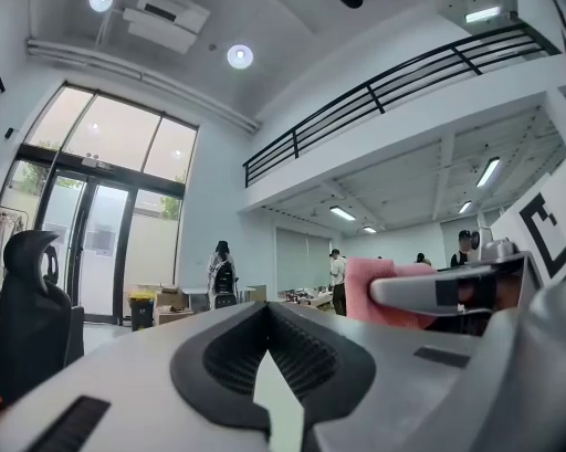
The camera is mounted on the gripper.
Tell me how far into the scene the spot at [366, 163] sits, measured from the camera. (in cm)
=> 216.3 cm.
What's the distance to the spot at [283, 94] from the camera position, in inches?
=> 137.3 in.
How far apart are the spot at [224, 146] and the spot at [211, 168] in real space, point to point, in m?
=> 0.819 m.
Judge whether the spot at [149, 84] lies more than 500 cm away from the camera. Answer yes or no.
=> No.
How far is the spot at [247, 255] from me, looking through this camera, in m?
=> 3.719 m.
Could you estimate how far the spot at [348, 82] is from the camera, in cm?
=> 249.5 cm.
